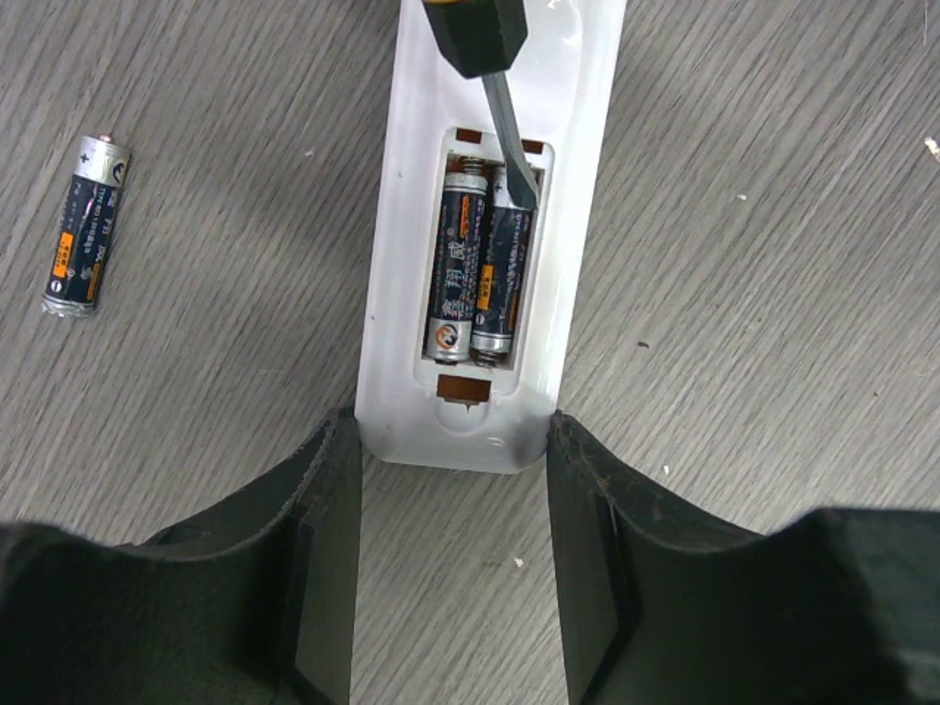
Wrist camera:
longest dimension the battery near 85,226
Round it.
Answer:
4 cm
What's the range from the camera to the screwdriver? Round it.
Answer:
8 cm
